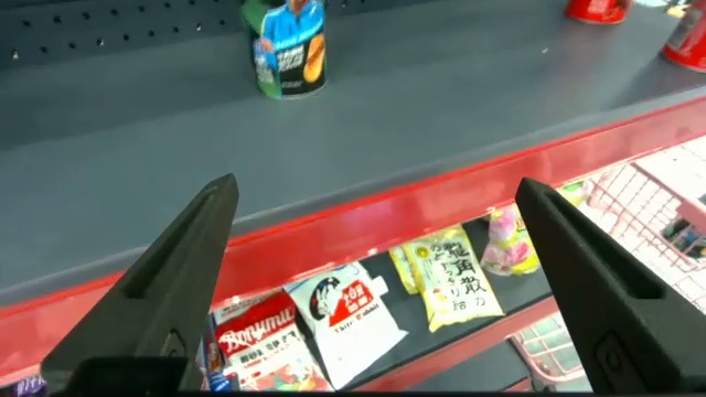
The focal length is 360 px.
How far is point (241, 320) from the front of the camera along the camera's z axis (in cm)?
55.6

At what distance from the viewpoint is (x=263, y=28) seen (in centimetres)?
26.7

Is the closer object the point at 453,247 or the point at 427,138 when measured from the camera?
the point at 427,138

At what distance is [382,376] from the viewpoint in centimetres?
54.8

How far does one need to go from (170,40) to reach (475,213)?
14.25 inches

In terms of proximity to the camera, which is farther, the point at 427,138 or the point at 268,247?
the point at 427,138

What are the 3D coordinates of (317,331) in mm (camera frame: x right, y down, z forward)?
(-55, 191, 553)

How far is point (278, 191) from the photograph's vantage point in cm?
23.0

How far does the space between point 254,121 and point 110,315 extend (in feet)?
0.765

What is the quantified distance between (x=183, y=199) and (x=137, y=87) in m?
0.170

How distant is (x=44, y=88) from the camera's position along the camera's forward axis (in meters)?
0.329

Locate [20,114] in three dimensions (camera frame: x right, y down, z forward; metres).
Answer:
(-0.278, -0.077, 0.300)

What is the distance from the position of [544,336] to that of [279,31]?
3.421 feet

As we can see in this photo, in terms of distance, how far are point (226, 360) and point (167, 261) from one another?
50.9cm

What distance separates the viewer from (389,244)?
0.800 ft

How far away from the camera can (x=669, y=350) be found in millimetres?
67

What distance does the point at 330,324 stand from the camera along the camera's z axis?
1.818 ft

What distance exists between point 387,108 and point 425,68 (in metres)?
0.080

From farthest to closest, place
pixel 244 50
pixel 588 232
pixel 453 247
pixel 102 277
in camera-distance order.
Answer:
pixel 453 247 → pixel 244 50 → pixel 102 277 → pixel 588 232

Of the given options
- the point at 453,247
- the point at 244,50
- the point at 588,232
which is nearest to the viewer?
the point at 588,232

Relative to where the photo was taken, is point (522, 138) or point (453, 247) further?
point (453, 247)

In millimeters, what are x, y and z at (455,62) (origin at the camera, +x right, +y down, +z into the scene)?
(99, -140, 351)

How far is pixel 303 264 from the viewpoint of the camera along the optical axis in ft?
0.737
